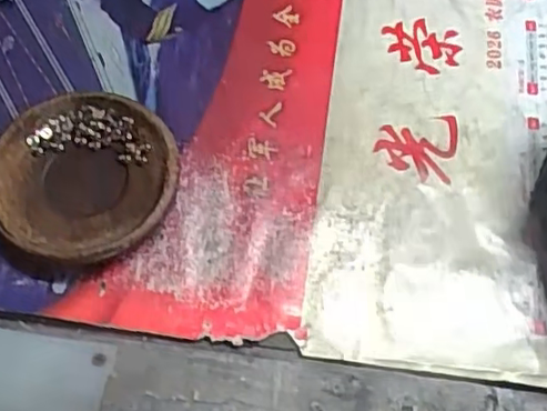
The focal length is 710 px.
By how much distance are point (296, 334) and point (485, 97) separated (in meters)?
0.20

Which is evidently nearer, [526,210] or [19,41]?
[526,210]

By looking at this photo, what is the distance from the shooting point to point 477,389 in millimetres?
377

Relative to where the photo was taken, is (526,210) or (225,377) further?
(526,210)

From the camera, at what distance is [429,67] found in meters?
0.47

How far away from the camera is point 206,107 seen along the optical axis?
454 millimetres

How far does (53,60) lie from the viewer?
1.563 ft

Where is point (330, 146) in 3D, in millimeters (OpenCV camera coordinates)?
(35, -37, 442)

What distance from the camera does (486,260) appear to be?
0.41m

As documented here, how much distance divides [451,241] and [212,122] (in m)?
0.16

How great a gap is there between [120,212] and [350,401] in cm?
16.7

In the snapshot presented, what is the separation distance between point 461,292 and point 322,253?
0.266 feet

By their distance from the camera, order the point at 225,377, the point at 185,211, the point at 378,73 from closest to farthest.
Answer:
1. the point at 225,377
2. the point at 185,211
3. the point at 378,73

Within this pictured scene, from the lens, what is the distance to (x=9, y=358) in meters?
0.38

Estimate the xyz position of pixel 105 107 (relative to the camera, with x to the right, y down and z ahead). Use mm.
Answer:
(-103, -60, 437)

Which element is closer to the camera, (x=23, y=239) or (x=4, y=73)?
(x=23, y=239)

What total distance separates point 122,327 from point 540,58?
317 mm

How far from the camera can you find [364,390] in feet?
1.24

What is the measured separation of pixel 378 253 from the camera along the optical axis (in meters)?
0.41

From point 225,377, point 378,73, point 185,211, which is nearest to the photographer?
point 225,377

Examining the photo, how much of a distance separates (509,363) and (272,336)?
12.7 cm

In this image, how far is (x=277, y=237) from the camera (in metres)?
0.41

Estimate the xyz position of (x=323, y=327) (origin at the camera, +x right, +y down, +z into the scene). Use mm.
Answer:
(27, 66, 389)
